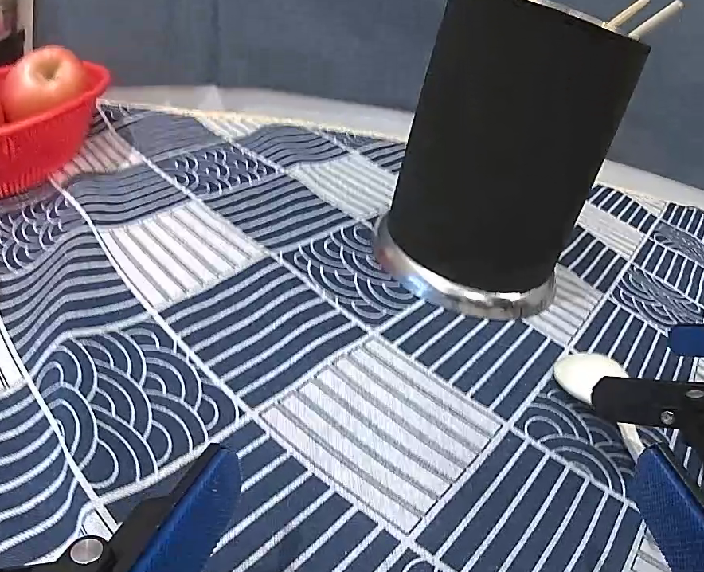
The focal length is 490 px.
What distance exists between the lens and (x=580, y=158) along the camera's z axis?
21.1cm

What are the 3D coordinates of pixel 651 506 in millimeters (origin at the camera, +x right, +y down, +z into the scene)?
(68, 51, 90)

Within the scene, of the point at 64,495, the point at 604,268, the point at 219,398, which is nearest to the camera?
the point at 64,495

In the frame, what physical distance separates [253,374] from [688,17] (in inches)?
21.91

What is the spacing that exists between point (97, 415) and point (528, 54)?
8.95 inches

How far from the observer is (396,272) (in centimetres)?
26.9

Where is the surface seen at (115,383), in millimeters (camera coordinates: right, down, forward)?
(-99, 38, 183)

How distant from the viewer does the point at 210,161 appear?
0.347 metres

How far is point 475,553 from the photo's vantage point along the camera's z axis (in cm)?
15.0

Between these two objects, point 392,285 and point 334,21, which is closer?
point 392,285

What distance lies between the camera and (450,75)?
0.212m

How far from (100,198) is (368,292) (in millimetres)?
185

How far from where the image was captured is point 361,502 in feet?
0.531

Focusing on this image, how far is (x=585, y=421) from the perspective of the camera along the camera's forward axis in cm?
20.5

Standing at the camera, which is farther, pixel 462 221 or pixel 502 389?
pixel 462 221

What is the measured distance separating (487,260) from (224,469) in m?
0.178

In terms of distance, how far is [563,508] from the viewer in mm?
166

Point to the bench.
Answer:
(357,397)
